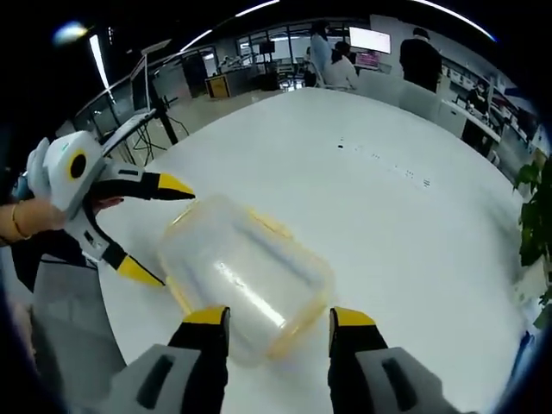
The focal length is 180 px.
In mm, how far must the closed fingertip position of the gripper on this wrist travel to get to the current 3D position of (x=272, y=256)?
93

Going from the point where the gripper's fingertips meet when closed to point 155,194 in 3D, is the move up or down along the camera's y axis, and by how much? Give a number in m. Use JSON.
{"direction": "up", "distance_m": 0.088}

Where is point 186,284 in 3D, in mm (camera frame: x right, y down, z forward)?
(-116, 79, 202)

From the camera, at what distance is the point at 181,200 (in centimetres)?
32.7

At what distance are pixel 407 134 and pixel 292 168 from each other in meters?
0.429

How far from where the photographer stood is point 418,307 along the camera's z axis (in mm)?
157

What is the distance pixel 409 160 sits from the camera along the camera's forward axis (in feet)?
1.077

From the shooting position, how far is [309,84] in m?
3.314

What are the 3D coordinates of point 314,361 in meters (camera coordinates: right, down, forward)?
(0.038, 0.147, 0.147)

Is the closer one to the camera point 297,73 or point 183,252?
point 183,252

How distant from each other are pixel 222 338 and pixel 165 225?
0.947 ft

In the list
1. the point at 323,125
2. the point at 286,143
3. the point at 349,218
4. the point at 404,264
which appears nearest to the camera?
the point at 404,264

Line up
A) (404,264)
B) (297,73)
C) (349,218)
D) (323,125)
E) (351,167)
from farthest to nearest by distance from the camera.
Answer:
(297,73), (323,125), (351,167), (349,218), (404,264)

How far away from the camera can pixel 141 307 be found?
0.197 m

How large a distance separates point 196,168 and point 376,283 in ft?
1.405

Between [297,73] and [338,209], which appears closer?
[338,209]

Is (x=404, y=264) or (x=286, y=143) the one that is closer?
(x=404, y=264)

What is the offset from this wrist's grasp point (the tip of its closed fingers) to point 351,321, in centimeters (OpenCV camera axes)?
(2.8, -0.2, -4.6)

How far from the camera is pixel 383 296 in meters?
0.178

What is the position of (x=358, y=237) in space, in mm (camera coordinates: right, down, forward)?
(110, 21, 232)

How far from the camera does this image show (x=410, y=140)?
39.2cm

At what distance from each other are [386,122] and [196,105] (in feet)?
16.963

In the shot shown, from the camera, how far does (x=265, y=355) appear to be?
156 mm

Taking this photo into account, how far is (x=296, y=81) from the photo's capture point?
3842mm

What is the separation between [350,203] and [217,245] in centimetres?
20.7

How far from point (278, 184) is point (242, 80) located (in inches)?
194.76

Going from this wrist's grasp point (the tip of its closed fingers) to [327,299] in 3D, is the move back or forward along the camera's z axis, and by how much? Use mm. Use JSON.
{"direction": "forward", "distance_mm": 61}
